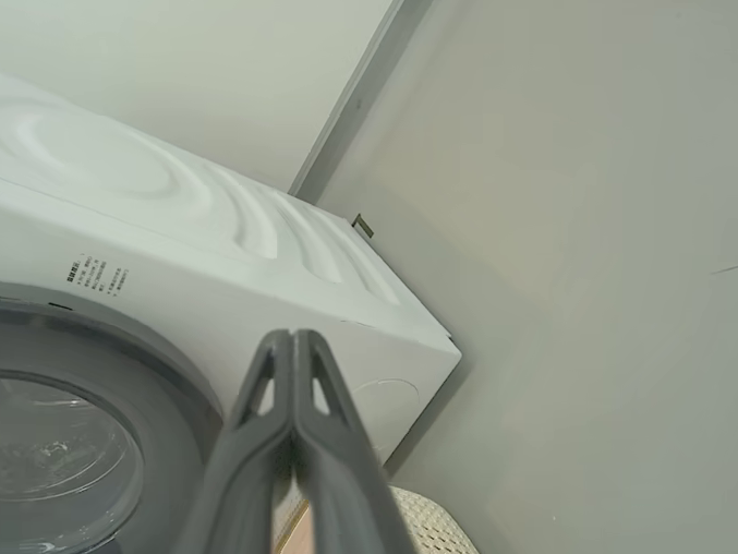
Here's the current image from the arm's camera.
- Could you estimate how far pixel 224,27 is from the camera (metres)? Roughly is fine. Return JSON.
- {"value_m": 0.90}
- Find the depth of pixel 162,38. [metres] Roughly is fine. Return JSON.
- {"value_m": 0.87}
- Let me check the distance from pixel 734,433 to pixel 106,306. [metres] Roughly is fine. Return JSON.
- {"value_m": 0.52}
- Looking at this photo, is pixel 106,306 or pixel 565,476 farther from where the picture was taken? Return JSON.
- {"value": "pixel 565,476"}
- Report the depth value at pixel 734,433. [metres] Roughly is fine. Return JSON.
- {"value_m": 0.45}
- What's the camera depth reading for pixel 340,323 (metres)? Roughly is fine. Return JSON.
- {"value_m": 0.54}
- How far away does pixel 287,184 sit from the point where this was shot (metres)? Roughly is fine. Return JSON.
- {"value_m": 1.05}
